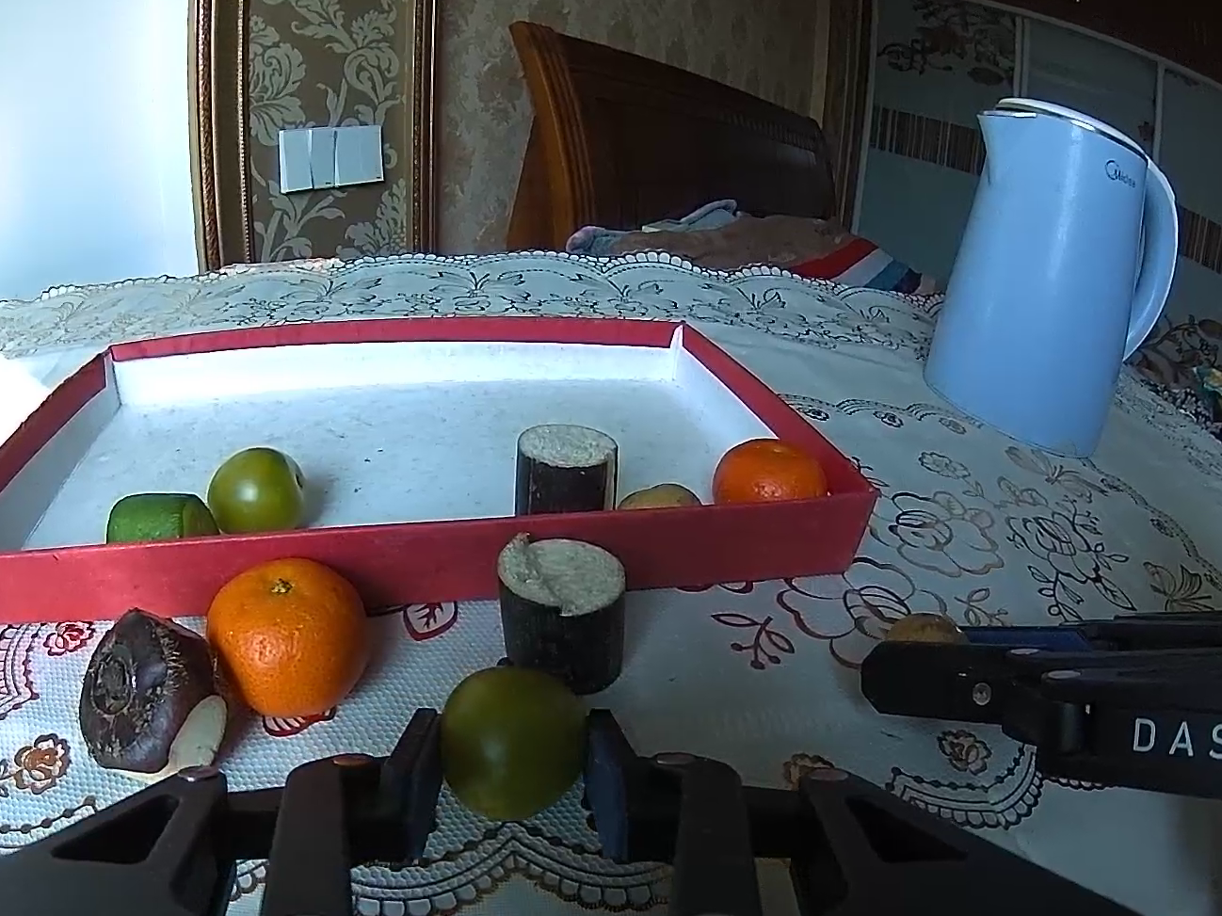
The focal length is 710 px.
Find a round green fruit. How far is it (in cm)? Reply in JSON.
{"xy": [511, 723], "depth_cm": 13.5}
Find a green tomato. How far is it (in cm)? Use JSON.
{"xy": [255, 494], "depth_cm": 21.8}
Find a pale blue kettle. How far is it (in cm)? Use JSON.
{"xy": [1061, 277], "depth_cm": 32.0}
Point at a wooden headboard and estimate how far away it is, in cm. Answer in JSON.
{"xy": [637, 141], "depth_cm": 125.5}
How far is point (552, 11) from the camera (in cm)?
106.4
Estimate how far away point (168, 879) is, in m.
0.064
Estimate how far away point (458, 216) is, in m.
1.135
